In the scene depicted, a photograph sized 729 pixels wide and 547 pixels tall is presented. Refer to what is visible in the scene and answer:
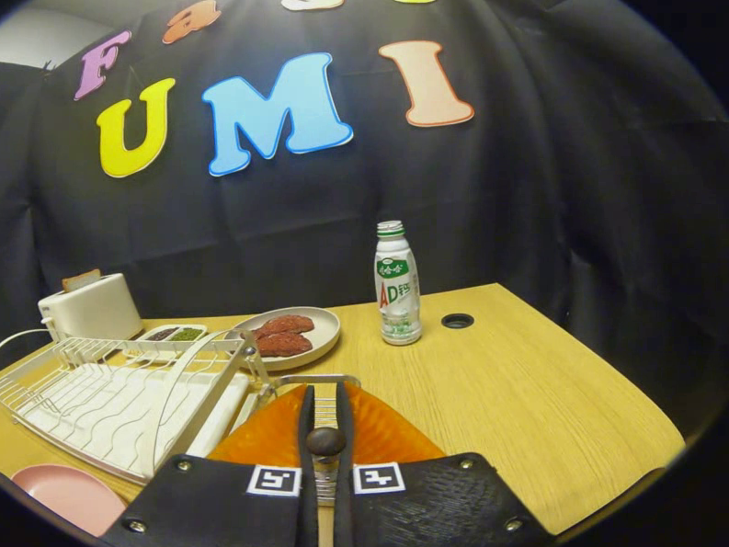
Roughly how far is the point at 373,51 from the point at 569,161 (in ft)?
1.837

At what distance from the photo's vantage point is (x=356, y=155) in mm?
598

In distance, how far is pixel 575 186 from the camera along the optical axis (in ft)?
1.894

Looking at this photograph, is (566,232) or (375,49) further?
(566,232)

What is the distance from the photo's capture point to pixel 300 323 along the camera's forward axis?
0.532 metres

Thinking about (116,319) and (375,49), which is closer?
(116,319)

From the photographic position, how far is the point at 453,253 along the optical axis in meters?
0.654

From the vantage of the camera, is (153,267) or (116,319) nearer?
(116,319)

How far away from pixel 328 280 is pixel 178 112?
637 mm

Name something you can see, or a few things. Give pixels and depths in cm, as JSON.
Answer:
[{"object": "orange basket", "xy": [375, 434], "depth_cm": 9.6}, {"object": "spoon", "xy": [325, 441], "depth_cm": 8.8}]

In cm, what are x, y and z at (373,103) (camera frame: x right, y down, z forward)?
(3.2, -42.9, 56.8)

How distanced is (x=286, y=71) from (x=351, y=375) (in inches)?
29.11

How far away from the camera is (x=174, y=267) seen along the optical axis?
25.64 inches

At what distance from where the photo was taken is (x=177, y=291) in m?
0.666

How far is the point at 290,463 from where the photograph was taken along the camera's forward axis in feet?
0.242

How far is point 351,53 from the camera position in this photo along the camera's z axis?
53.5 centimetres

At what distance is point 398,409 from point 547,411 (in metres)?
0.160

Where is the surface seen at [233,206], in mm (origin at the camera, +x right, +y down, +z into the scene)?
(-296, -176, 623)
